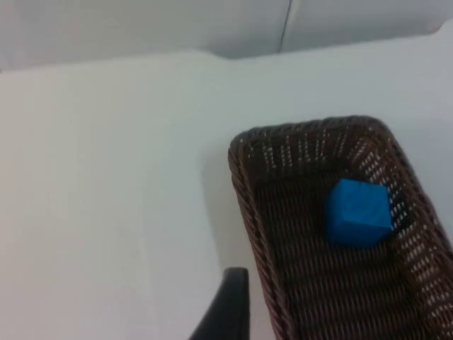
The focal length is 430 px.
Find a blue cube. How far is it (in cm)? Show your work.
Location: (357, 211)
Opposite edges: (325, 212), (391, 212)
Apparent size = 391 - 325 = 66 px
True size ~ 7.0 cm
Distance from the camera = focal length * true size / apparent size = 430 * 7.0 / 66 = 45.6 cm
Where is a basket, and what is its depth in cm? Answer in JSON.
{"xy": [244, 185], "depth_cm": 43.4}
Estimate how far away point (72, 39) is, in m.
0.548
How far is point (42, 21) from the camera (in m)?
0.514
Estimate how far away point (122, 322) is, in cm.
42.0
